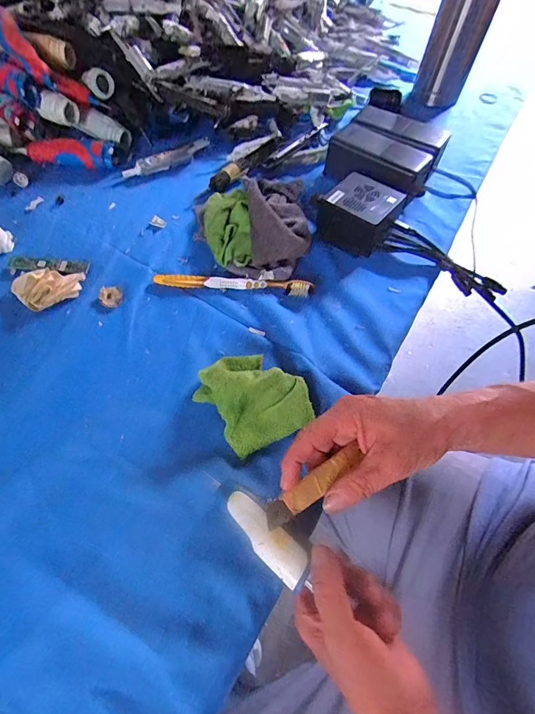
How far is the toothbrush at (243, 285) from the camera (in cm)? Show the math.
Edge pixels: (152, 281), (314, 288)
Real size across the line of sight ~ 18.7 cm
Size in the image = sqrt((314 - 152)**2 + (288 - 281)**2) = 162 px
Focal length ~ 370 px
Distance from the camera = focal length * real size / size in the image = 370 * 18.7 / 162 = 42.7 cm
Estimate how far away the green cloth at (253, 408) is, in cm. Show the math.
Edge pixels: (224, 436), (307, 386)
Real size across the line of sight ~ 9.2 cm
Size in the image = sqrt((307 - 224)**2 + (436 - 386)**2) = 97 px
Distance from the camera = focal length * real size / size in the image = 370 * 9.2 / 97 = 35.1 cm
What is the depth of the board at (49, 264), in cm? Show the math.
Edge pixels: (8, 265), (89, 265)
Real size across the line of sight ~ 9.7 cm
Size in the image = 89 - 8 = 81 px
Distance from the camera = focal length * real size / size in the image = 370 * 9.7 / 81 = 44.3 cm
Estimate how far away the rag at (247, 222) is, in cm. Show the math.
Edge pixels: (199, 228), (310, 228)
Real size across the line of sight ~ 13.7 cm
Size in the image = 310 - 199 = 111 px
Distance from the camera = focal length * real size / size in the image = 370 * 13.7 / 111 = 45.7 cm
